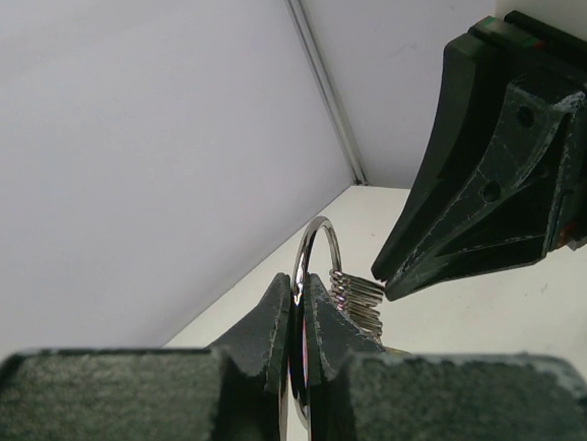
Operator: I want to know how far the spot at pixel (99,66) is from the camera. Answer in millimetres. No need to be exact. Tell me briefly.
Robot: In this image, the depth of the spot at pixel (99,66) is roughly 671 millimetres.
Operator: Under 96 millimetres from the camera, the spot at pixel (506,224)? Yes or no?
Robot: no
Operator: Depth of the spot at pixel (338,152) from the viewer? Answer in millimetres. No need to be exact. Tell me briefly.
Robot: Seen from the camera, the spot at pixel (338,152) lies at a depth of 1015 millimetres.
Operator: camera distance: the spot at pixel (399,247) less than the spot at pixel (325,242)? Yes or no?
Robot: yes
